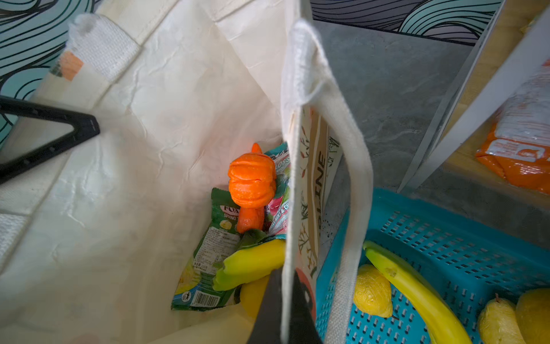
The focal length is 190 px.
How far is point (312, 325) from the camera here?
61mm

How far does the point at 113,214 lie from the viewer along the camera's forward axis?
19.1cm

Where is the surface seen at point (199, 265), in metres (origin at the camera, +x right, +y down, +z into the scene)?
(-0.111, 0.120, 0.258)

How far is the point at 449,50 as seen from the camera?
38.0cm

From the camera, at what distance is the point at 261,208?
254 millimetres

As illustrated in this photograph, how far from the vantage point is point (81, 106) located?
15.7 cm

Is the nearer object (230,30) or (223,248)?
(230,30)

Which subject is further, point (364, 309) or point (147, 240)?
point (364, 309)

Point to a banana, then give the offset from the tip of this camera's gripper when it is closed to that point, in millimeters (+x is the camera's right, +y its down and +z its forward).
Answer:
(253, 261), offset (-31, 46, 121)

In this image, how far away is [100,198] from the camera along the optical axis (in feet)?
0.590

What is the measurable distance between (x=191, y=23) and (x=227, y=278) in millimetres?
241

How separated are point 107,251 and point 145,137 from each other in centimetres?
11.3

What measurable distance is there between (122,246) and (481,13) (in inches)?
25.55

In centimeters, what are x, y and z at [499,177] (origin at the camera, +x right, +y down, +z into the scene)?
(17.7, 0.6, 15.7)

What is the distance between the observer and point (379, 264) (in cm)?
24.8

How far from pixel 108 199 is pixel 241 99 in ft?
0.560

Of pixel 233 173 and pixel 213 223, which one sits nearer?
pixel 233 173

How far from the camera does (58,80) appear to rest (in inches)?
5.80
